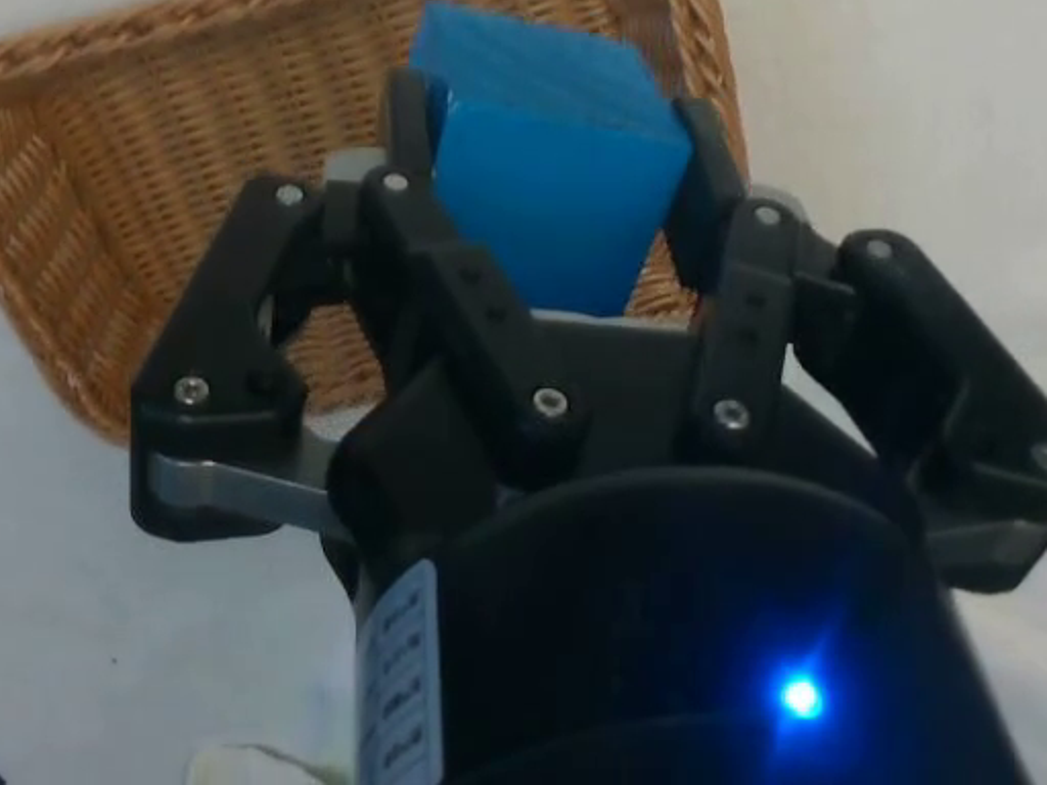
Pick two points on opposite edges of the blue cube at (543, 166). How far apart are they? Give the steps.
Physical size ≈ 4.0 cm
Endpoints: (437, 144), (673, 194)
Apparent size = √((673 − 437)² + (194 − 144)²) = 241 px
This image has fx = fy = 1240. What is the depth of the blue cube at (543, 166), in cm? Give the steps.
Depth = focal length × physical size ÷ apparent size = 1240 × 4.0 ÷ 241 = 20.6 cm
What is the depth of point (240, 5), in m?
0.434
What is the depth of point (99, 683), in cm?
74.7
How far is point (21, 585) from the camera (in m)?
0.701
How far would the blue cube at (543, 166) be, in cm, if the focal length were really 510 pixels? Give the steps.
Depth = focal length × physical size ÷ apparent size = 510 × 4.0 ÷ 241 = 8.5 cm
